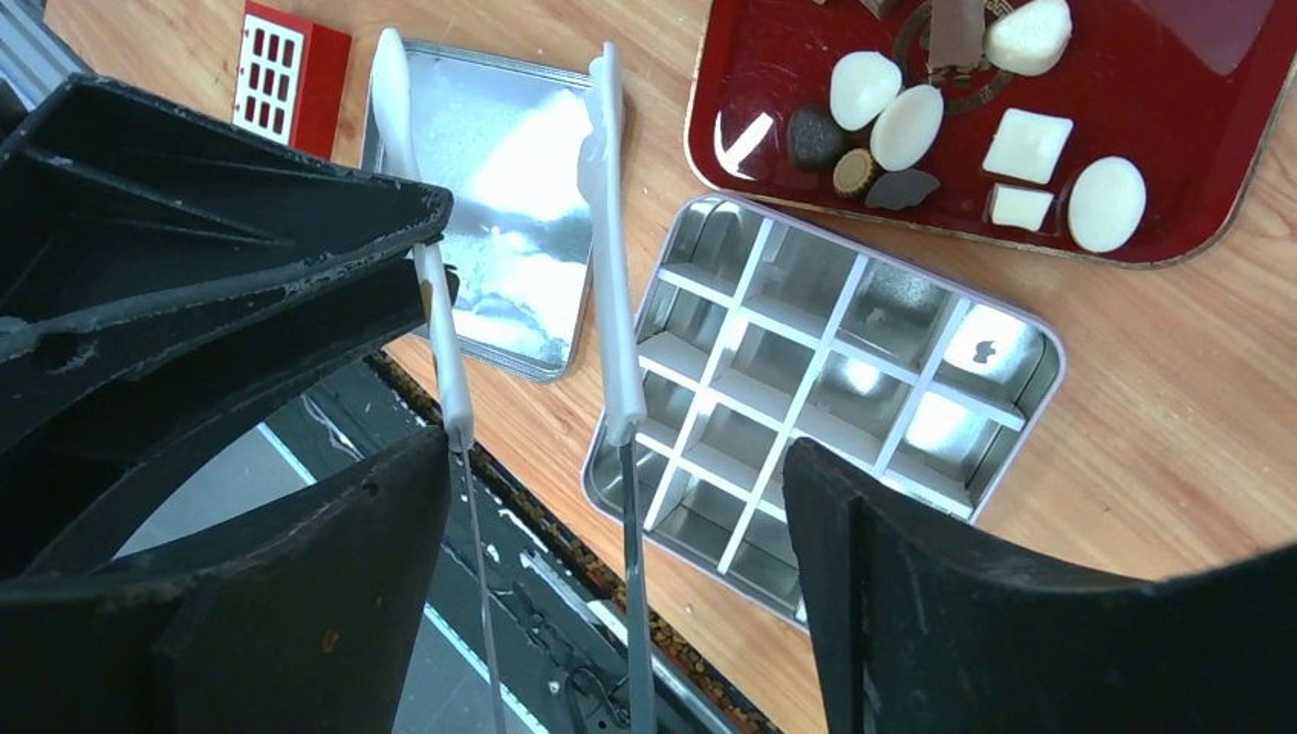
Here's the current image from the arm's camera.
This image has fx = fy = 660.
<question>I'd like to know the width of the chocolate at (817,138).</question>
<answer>1.2 inches.</answer>
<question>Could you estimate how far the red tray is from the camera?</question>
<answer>10.9 inches.</answer>
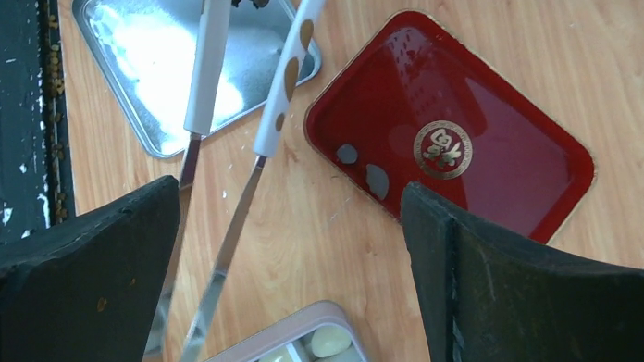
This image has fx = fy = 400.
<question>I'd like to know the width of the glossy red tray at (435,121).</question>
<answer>6.6 inches.</answer>
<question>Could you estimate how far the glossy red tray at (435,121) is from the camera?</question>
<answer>14.8 inches.</answer>
